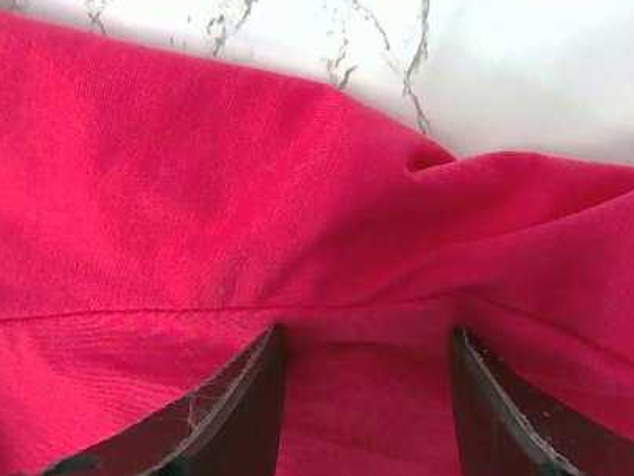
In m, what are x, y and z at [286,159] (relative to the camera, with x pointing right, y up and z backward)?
(-0.006, 0.017, -0.139)

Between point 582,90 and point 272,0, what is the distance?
0.07m

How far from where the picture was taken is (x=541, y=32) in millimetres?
140

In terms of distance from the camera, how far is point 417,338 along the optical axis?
144mm

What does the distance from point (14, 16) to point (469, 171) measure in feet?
0.34

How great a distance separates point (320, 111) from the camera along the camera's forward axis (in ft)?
0.45

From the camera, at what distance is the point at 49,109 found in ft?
0.46

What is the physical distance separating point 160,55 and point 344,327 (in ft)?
0.24

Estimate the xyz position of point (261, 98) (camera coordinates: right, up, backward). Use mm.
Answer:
(-12, 31, -140)

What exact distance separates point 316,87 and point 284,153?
16mm

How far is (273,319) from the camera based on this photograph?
14.2 centimetres

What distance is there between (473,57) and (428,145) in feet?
0.08

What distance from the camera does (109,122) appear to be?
0.14m

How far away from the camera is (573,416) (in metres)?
0.09

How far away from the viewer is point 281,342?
0.463ft

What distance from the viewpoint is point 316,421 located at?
0.15 m

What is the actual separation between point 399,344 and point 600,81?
0.258ft

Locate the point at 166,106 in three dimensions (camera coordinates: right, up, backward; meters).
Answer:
(-0.033, 0.029, -0.140)
